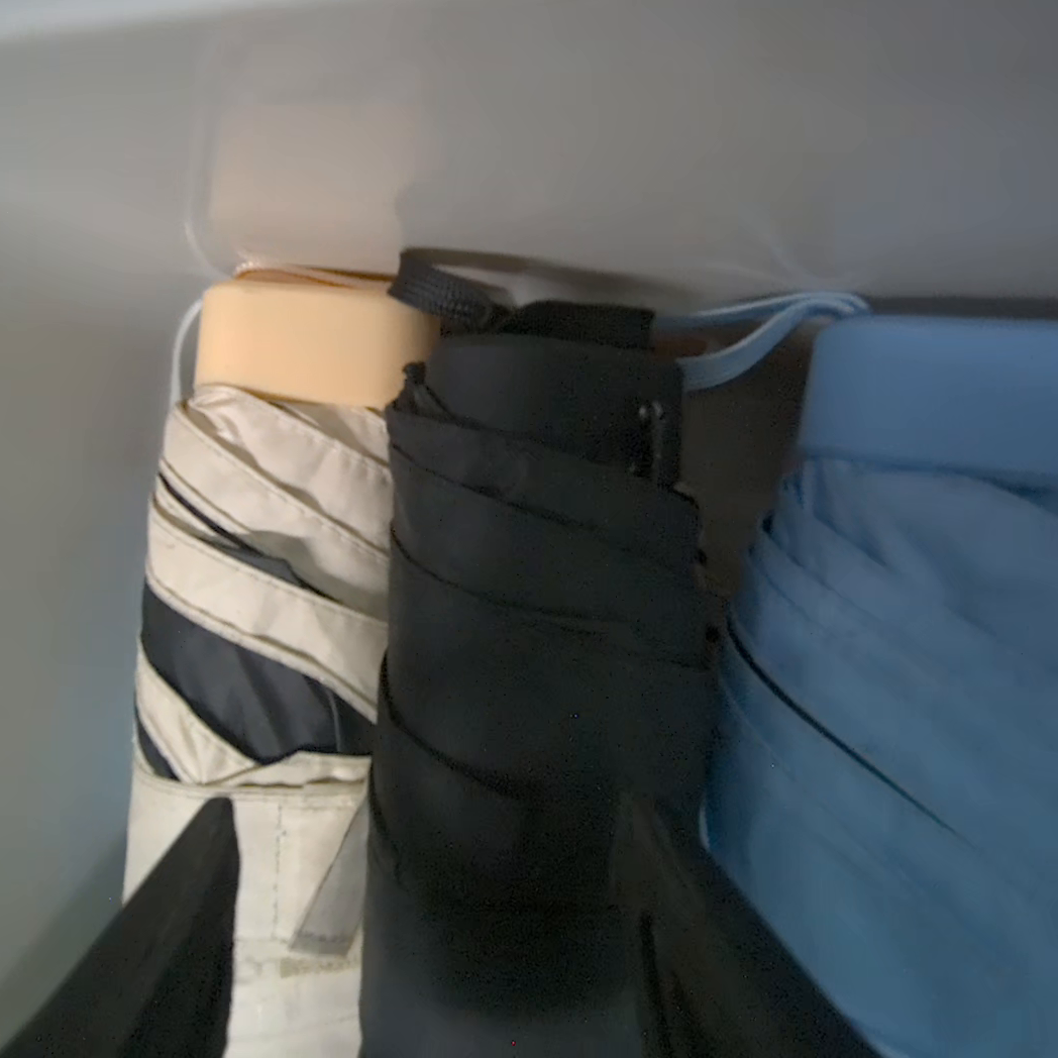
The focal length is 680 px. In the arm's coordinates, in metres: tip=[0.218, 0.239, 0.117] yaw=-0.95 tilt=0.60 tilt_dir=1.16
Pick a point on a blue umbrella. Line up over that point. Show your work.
Blue umbrella: at (978, 632)
Where the gripper would land: (450, 807)
Error right in the picture ≈ 0.073 m
Error up in the picture ≈ 0.025 m
Picture right, in the arm's axes = (cos(yaw), sin(yaw)) = (cos(-0.95), sin(-0.95)) = (0.582, -0.813)
Picture up, in the arm's axes = (-sin(yaw), cos(yaw)) = (0.813, 0.582)
Move = error right * picture right + error up * picture up = 0.073 * (0.582, -0.813) + 0.025 * (0.813, 0.582) = (0.063, -0.045) m
Target = tip + move = (0.218, 0.239) + (0.063, -0.045) = (0.281, 0.194) m
Length of the move = sqrt(0.063^2 + (-0.045)^2) = 0.077 m
Lined up already (within 0.02 m)? 0.077 >= 0.02, so no
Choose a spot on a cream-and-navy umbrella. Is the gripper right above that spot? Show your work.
Cream-and-navy umbrella: at (253, 602)
Where the gripper would land: (450, 807)
Error right in the picture ≈ -0.046 m
Error up in the picture ≈ 0.023 m
Picture right, in the arm's axes = (cos(yaw), sin(yaw)) = (cos(-0.95), sin(-0.95)) = (0.582, -0.813)
Picture up, in the arm's axes = (-sin(yaw), cos(yaw)) = (0.813, 0.582)
Move = error right * picture right + error up * picture up = -0.046 * (0.582, -0.813) + 0.023 * (0.813, 0.582) = (-0.008, 0.051) m
Target = tip + move = (0.218, 0.239) + (-0.008, 0.051) = (0.210, 0.290) m
Length of the move = sqrt((-0.008)^2 + 0.051^2) = 0.052 m
Lined up (within 0.02 m)? 0.052 >= 0.02, so no
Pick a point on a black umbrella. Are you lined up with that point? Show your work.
Black umbrella: at (536, 582)
Where the gripper would land: (450, 807)
Error right in the picture ≈ 0.011 m
Error up in the picture ≈ 0.031 m
Picture right, in the arm's axes = (cos(yaw), sin(yaw)) = (cos(-0.95), sin(-0.95)) = (0.582, -0.813)
Picture up, in the arm's axes = (-sin(yaw), cos(yaw)) = (0.813, 0.582)
Move = error right * picture right + error up * picture up = 0.011 * (0.582, -0.813) + 0.031 * (0.813, 0.582) = (0.032, 0.009) m
Target = tip + move = (0.218, 0.239) + (0.032, 0.009) = (0.250, 0.248) m
Length of the move = sqrt(0.032^2 + 0.009^2) = 0.033 m
Lined up (within 0.02 m)? 0.033 >= 0.02, so no
